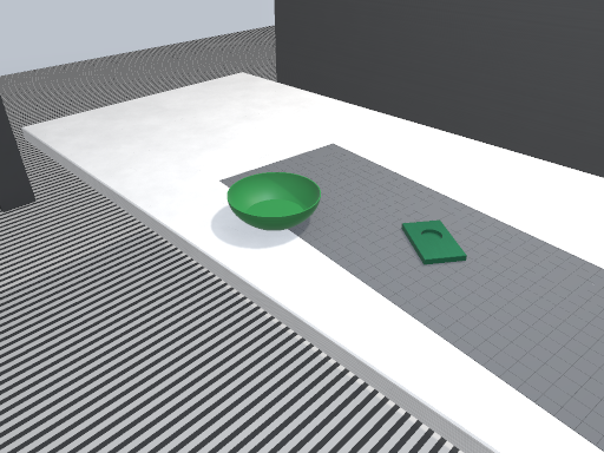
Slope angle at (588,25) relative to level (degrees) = 90°
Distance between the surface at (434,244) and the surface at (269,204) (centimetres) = 24.9 centimeters
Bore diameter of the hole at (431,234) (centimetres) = 2.8 centimeters
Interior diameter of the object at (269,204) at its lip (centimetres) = 13.0 centimeters
